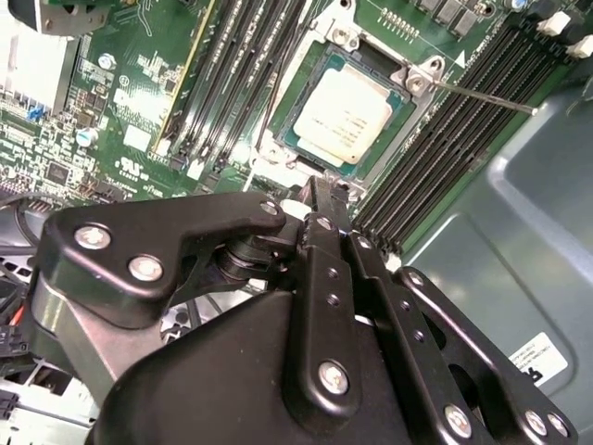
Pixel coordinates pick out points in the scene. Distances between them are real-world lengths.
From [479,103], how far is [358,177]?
0.076m

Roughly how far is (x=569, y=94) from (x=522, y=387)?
171mm

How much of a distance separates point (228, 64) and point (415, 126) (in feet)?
0.350

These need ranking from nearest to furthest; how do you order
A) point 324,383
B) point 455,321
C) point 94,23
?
point 324,383
point 455,321
point 94,23

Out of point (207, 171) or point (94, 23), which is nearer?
point (94, 23)

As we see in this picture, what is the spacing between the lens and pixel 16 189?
22.5 centimetres

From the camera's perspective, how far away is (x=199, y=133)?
0.669ft

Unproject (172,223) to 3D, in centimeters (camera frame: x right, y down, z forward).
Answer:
(-2.8, 0.1, 8.5)

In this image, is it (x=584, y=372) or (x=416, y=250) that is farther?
(x=416, y=250)

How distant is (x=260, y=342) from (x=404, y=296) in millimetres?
47

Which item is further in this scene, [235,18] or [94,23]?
[235,18]

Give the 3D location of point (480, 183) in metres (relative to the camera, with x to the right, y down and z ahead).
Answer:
(0.110, -0.022, 0.217)

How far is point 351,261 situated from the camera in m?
0.117

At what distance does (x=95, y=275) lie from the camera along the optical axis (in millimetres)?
63

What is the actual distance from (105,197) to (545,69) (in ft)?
0.849

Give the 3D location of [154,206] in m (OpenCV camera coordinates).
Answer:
(-0.034, -0.003, 0.087)

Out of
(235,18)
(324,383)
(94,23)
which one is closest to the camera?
(324,383)

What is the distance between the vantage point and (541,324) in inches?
5.81

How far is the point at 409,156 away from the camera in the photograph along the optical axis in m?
0.213

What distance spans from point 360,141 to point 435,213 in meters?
0.073

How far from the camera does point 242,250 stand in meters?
0.108

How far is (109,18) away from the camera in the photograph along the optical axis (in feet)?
0.583

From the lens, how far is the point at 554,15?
16.2 cm
